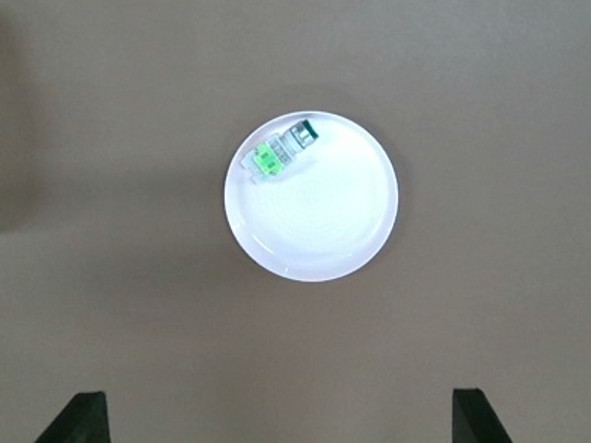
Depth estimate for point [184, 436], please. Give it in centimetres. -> around 71.9 centimeters
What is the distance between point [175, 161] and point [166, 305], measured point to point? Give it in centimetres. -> around 16.6 centimeters
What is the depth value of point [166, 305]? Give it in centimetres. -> around 68.1 centimeters
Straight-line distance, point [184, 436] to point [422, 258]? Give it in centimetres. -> around 35.7 centimeters
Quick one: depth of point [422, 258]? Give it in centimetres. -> around 64.4 centimeters
